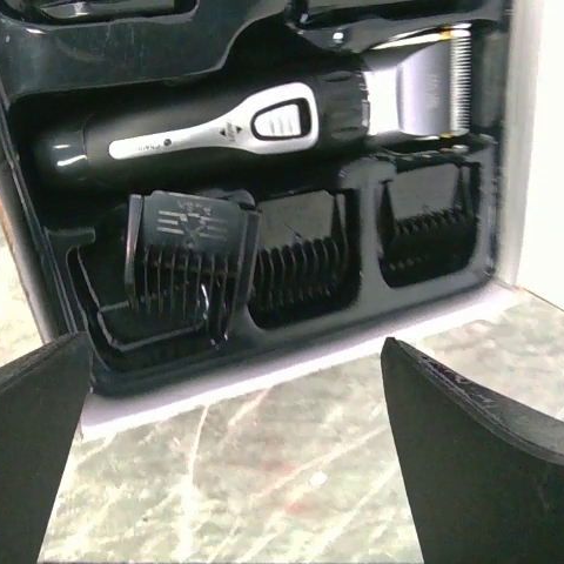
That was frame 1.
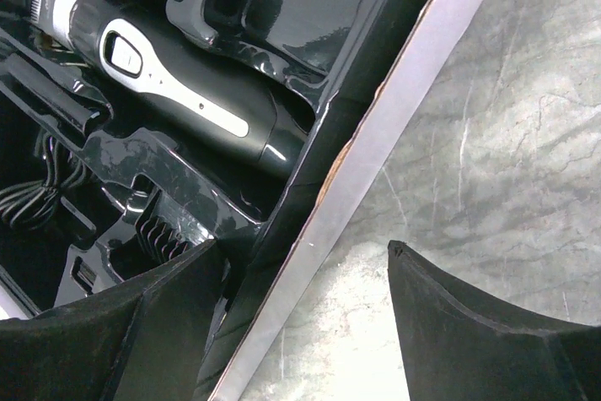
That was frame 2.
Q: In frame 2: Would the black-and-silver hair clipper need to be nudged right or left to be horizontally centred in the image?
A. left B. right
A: B
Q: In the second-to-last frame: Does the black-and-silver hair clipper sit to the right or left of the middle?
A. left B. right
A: B
